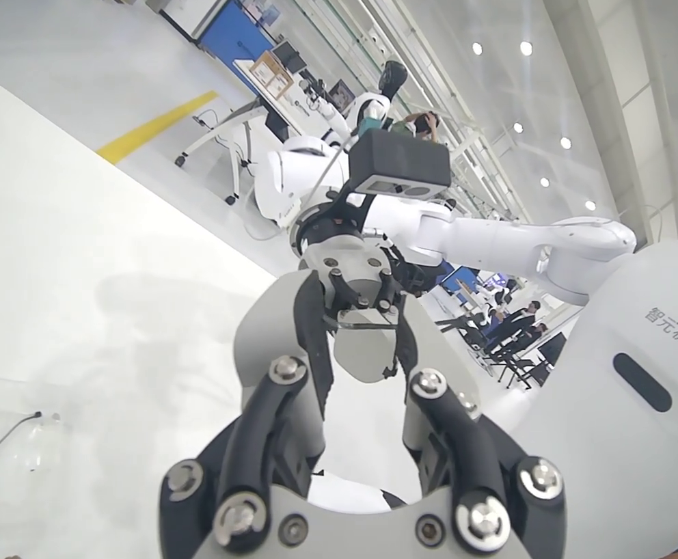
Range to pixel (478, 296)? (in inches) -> Measured from the camera, pixel (478, 296) is 197.8in away.
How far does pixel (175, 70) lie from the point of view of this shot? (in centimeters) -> From where the picture was taken, pixel (175, 70) is about 359.1cm away.
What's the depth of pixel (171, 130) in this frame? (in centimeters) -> Measured from the camera, pixel (171, 130) is 252.1cm away.
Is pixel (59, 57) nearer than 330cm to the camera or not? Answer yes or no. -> yes
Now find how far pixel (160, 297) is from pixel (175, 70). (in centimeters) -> From pixel (175, 70) to pixel (160, 297) it is 412.1cm.
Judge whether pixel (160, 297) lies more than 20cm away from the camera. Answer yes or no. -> yes
